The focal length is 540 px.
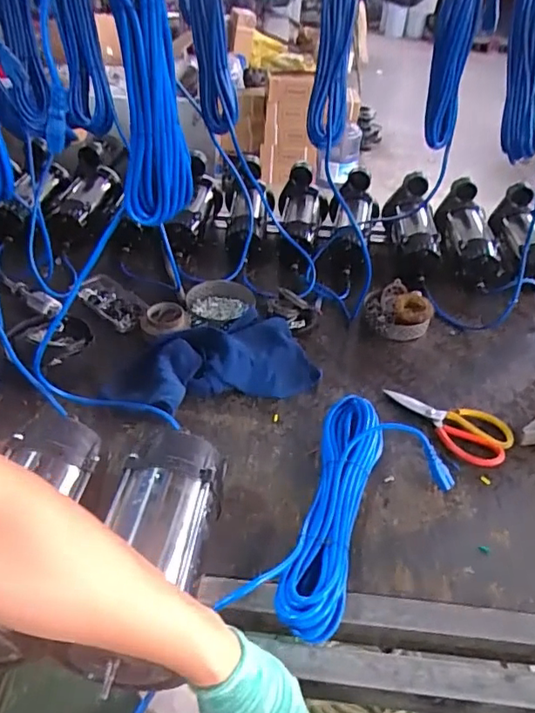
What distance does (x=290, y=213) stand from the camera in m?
1.329

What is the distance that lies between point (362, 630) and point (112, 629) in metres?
0.337

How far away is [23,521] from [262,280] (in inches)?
35.56

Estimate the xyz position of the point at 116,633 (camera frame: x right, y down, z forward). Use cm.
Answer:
(-11.3, 20.6, 40.4)

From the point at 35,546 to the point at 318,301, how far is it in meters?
0.819

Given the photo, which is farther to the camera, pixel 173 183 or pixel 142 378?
pixel 142 378

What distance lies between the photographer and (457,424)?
853 mm

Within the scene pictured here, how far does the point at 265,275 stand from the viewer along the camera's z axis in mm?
1211

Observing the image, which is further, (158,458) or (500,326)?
(500,326)

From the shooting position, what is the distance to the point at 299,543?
0.643 m

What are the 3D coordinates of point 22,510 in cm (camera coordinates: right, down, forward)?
(-16.3, 10.2, 35.8)

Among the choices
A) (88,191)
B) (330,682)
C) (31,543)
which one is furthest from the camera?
(88,191)

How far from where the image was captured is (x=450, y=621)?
24.44 inches

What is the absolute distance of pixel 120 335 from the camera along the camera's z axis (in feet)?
3.295

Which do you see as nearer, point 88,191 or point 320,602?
point 320,602

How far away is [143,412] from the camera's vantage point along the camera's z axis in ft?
2.697

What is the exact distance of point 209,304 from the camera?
41.94 inches

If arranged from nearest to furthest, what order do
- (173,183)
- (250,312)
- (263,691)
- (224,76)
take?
(263,691) → (173,183) → (224,76) → (250,312)

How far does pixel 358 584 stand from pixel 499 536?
20.8 cm

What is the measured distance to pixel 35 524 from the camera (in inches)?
14.19

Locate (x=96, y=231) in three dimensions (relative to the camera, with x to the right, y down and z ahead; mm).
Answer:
(-424, -310, 1340)

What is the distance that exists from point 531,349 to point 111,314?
78.2cm

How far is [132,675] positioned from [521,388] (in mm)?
749
